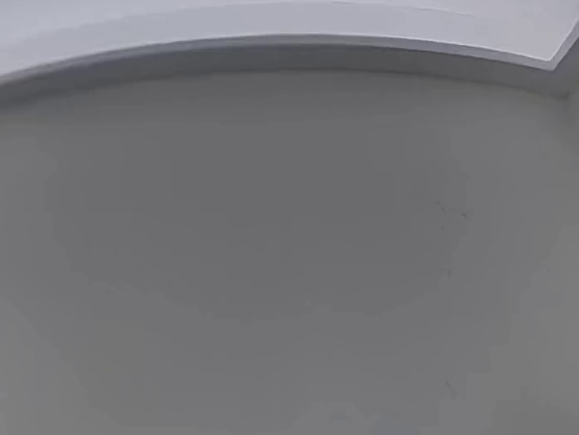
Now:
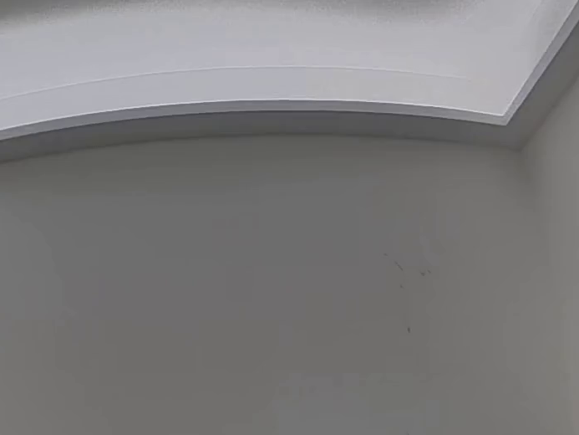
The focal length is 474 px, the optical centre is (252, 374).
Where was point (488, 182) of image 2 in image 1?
[534, 128]
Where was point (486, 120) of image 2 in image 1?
[533, 64]
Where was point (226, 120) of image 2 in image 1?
[265, 56]
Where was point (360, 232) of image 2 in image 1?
[402, 172]
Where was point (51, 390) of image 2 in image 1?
[85, 325]
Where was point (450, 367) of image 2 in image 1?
[491, 313]
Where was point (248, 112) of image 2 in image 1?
[288, 48]
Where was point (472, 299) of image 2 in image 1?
[515, 246]
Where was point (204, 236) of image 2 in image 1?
[242, 171]
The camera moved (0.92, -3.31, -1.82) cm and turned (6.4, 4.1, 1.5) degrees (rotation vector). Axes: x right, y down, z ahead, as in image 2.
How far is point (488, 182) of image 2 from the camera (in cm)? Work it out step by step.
Match in image 1: (534, 128)
Lens distortion: too large to triangulate
Estimated depth ≈ 171.0 cm
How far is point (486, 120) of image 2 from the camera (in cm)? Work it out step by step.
Match in image 1: (533, 64)
Lens distortion: too large to triangulate
Estimated depth ≈ 159.4 cm
